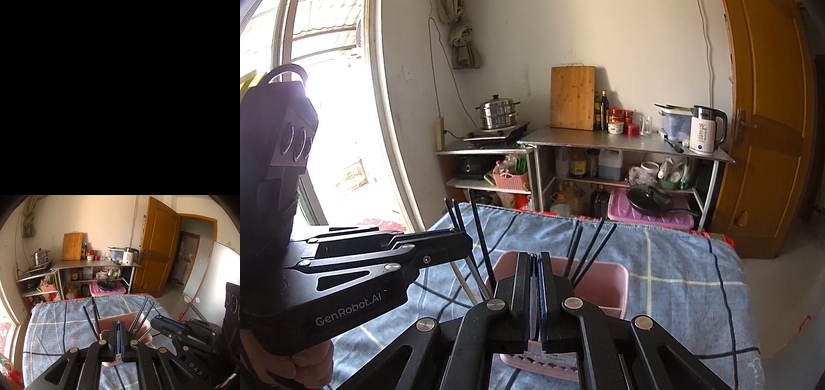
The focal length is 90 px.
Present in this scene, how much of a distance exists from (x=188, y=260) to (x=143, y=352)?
424.2cm

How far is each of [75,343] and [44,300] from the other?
1420mm

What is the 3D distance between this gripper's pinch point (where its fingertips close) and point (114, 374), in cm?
22.3

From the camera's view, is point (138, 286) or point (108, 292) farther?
point (138, 286)

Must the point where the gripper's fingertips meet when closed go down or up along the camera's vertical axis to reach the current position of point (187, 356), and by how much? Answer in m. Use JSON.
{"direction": "down", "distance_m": 0.023}

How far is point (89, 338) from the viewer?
0.319 meters

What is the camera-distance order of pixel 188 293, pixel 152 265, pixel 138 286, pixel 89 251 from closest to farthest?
pixel 89 251 < pixel 152 265 < pixel 138 286 < pixel 188 293

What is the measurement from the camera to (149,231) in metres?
1.026

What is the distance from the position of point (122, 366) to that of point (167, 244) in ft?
5.755

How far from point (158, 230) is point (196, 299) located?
3.782 feet

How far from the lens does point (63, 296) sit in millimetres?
1121

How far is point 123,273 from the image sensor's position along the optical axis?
5.226ft

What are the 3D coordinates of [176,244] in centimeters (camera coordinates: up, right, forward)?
(106.4, 109.3, 127.0)

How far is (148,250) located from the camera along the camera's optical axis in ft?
4.012

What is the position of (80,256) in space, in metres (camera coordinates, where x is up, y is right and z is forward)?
(0.657, -0.588, 1.195)

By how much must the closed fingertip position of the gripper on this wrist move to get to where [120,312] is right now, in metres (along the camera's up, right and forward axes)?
(-0.029, 0.008, 0.333)

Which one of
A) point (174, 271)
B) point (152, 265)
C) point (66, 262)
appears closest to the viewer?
point (66, 262)

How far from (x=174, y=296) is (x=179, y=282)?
1484mm

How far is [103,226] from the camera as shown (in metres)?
1.093

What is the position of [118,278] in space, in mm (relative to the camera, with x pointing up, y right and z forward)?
(367, -9, 1554)

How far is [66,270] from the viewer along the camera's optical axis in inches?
45.82

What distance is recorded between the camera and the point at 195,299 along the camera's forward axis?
0.738 metres

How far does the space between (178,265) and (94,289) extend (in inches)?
125.76

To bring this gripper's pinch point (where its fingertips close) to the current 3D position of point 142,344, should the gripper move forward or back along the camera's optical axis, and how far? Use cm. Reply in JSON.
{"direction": "back", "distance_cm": 5.6}

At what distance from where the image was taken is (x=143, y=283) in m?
1.599

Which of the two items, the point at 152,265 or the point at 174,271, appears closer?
the point at 152,265

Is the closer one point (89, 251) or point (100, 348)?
point (100, 348)
